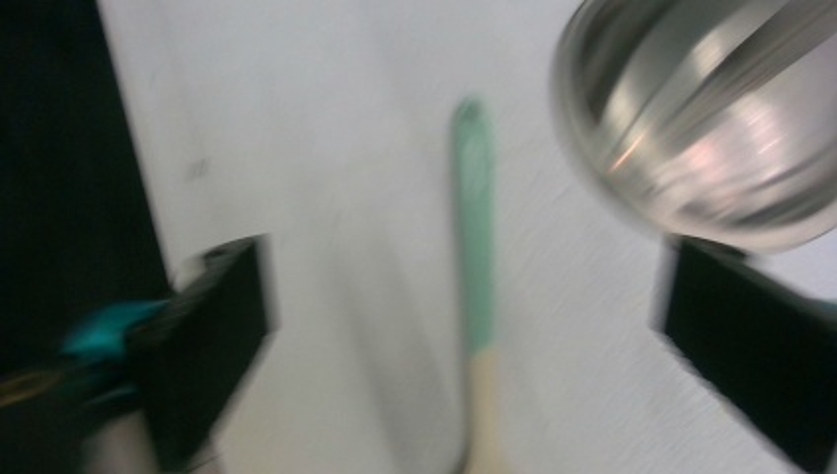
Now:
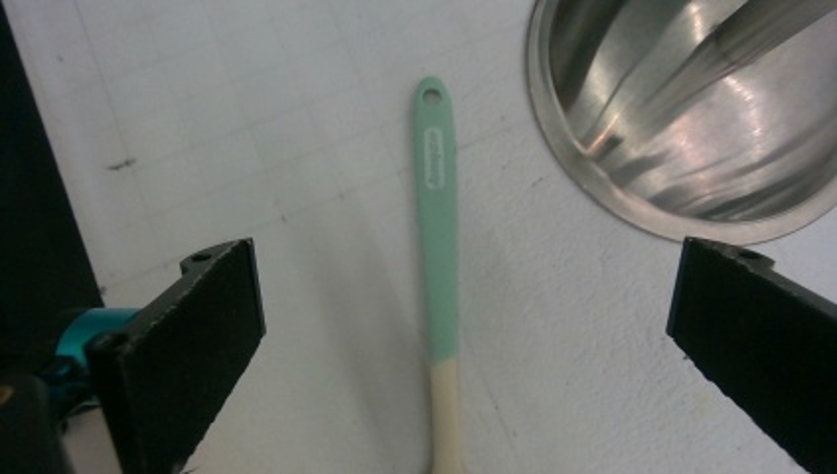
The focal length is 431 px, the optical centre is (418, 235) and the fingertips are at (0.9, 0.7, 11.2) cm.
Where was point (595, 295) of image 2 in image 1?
[621, 296]
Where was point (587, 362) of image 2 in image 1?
[615, 358]
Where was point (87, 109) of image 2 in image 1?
[172, 121]
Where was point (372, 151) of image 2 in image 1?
[418, 160]
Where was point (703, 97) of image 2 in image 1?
[718, 122]
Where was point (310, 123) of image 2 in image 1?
[364, 136]
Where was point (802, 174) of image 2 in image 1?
[816, 191]
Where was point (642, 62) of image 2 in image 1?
[660, 89]
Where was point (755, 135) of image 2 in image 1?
[768, 155]
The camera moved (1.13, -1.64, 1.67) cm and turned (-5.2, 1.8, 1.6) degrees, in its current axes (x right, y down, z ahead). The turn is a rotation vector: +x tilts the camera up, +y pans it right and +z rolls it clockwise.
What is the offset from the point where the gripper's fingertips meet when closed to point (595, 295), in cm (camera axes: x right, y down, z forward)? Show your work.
Match in image 1: (621, 296)
Lens distortion: small
Without the rotation = (621, 296) rotated by (5.2, -1.8, -1.6) degrees = (604, 251)
Parallax in y = 251 - 295 = -44 px
Pixels from centre = 251 - 235 = 16 px
Depth = (focal length · move down - pixels from centre · move ahead) / parallax = (431 · (-1.64) - 16 · 1.67) / (-44) = (-706.84 - 26.72) / (-44) = -733.56 / (-44) = 16.7 cm
Right of the camera = (x - centre x) · depth / focal length = (595 - 418) · 16.7 / 431 = 6.9 cm
Down from the camera = (y - centre y) · depth / focal length = (295 - 235) · 16.7 / 431 = 2.3 cm
Offset = (right, down, depth) - fingertips = (6.9, 2.3, 16.7) - (0.9, 0.7, 11.2) = (6.0, 1.6, 5.5) cm
Would closing now pinch that exact spot? no
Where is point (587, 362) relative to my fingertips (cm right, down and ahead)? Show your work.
Match in image 1: (615, 358)
Lens distortion: small
Without the rotation = (615, 358) rotated by (5.2, -1.8, -1.6) degrees = (598, 310)
Parallax in y = 310 - 362 = -52 px
Pixels from centre = 310 - 235 = 75 px
Depth = (focal length · move down - pixels from centre · move ahead) / parallax = (431 · (-1.64) - 75 · 1.67) / (-52) = (-706.84 - 125.25) / (-52) = -832.09 / (-52) = 16.0 cm
Right of the camera = (x - centre x) · depth / focal length = (587 - 418) · 16.0 / 431 = 6.3 cm
Down from the camera = (y - centre y) · depth / focal length = (362 - 235) · 16.0 / 431 = 4.7 cm
Offset = (right, down, depth) - fingertips = (6.3, 4.7, 16.0) - (0.9, 0.7, 11.2) = (5.4, 4.0, 4.8) cm
Would closing now pinch that exact spot? no
